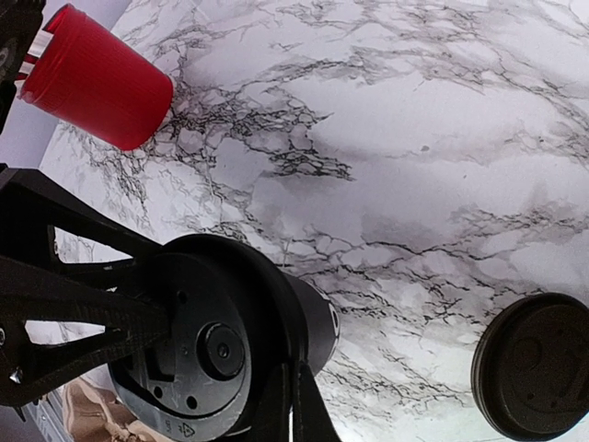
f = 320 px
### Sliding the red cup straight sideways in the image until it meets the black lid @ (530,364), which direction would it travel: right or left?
right

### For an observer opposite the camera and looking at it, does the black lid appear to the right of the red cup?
no

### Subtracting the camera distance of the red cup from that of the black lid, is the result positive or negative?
negative

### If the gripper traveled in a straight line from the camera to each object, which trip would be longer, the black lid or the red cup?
the red cup

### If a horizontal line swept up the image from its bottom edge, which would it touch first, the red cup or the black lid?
the black lid

